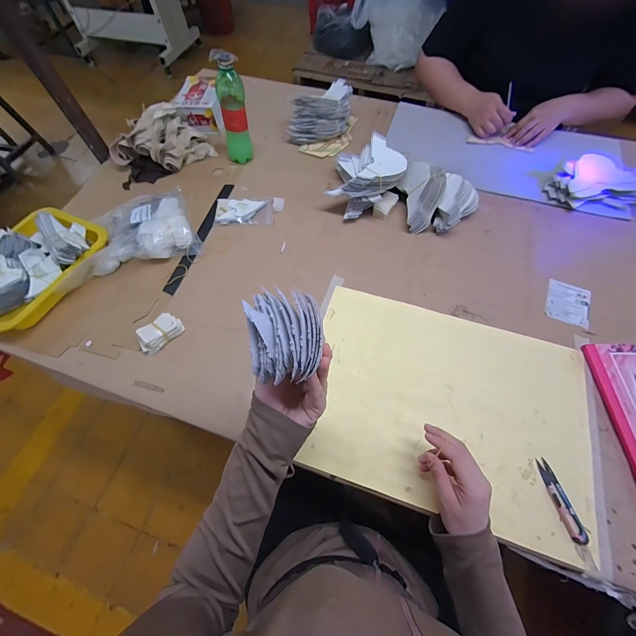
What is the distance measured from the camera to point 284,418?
30.9cm

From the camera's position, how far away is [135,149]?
2.186 feet

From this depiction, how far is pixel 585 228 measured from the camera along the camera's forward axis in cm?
63.9

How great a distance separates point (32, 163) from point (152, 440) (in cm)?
175.0

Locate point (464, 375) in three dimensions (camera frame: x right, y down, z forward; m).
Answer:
(0.240, 0.094, 0.480)

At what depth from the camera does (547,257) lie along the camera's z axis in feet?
2.003

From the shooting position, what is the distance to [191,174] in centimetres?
69.2

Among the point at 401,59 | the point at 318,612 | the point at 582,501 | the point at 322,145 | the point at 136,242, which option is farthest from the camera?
the point at 401,59

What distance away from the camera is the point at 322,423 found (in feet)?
1.489

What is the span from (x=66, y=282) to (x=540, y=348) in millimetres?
848

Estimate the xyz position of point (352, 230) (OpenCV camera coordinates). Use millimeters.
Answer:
(74, -187, 628)

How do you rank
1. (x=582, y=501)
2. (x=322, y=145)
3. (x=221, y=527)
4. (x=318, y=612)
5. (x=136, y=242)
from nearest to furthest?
(x=318, y=612) → (x=221, y=527) → (x=582, y=501) → (x=136, y=242) → (x=322, y=145)

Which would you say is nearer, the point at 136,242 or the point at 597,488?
the point at 597,488

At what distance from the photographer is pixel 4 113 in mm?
1586

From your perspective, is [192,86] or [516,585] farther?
[516,585]

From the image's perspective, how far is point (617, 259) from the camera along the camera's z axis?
2.033ft

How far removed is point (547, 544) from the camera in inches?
15.11

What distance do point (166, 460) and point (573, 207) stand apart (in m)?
1.391

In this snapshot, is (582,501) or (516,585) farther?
(516,585)

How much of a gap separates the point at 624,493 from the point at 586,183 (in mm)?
600

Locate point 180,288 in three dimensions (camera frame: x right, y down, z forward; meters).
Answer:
(-0.265, -0.057, 0.566)

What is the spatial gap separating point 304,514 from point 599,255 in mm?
812

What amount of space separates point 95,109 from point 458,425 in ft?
7.509
